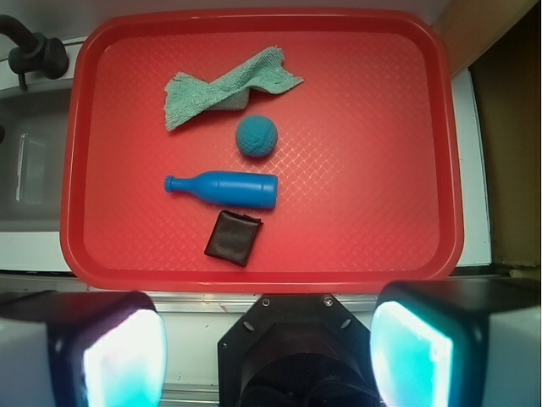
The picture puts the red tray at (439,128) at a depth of 28 centimeters.
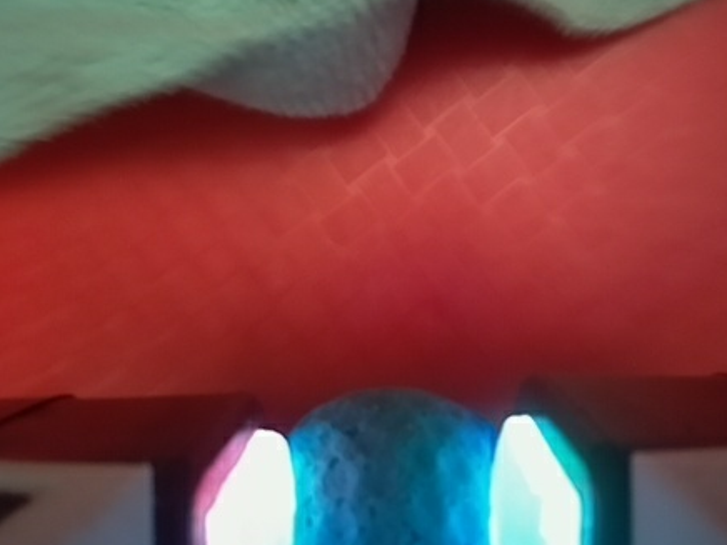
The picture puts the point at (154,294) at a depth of 11 centimeters.
